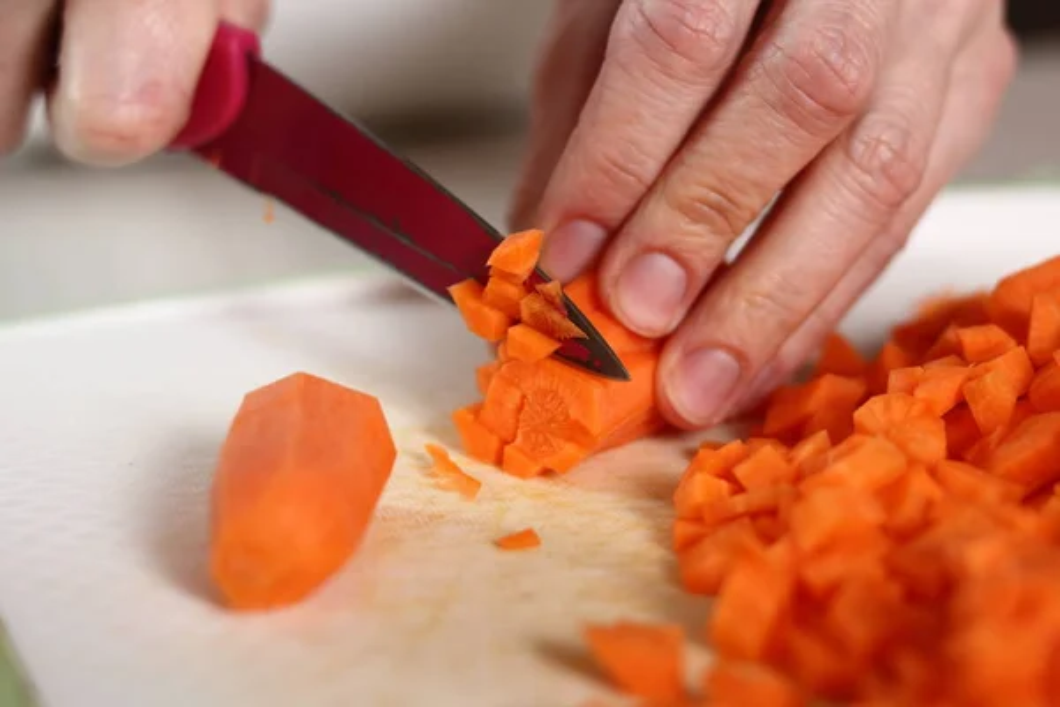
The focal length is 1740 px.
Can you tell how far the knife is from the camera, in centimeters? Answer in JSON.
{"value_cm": 28.8}
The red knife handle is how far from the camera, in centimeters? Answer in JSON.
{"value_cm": 28.6}
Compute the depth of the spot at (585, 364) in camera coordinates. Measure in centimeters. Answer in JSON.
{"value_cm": 26.9}
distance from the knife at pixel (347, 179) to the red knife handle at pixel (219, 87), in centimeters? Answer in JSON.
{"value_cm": 2.6}
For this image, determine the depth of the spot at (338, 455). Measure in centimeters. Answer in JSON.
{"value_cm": 24.5}
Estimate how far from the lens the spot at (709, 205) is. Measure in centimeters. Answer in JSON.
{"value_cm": 27.4}
